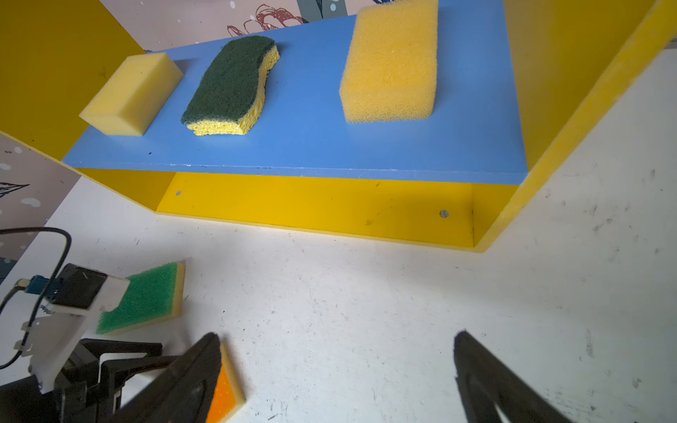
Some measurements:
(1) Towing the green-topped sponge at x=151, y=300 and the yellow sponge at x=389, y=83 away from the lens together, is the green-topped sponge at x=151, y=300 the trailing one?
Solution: no
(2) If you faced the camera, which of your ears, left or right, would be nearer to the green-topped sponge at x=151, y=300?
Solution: right
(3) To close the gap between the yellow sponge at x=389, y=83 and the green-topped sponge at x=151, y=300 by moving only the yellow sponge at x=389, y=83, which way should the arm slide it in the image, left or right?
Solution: left
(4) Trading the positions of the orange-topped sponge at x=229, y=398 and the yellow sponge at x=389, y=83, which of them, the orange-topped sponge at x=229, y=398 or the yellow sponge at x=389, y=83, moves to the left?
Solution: the yellow sponge
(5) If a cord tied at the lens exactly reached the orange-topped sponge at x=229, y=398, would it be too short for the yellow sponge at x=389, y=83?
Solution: no
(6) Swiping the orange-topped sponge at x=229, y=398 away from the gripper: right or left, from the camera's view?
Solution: left
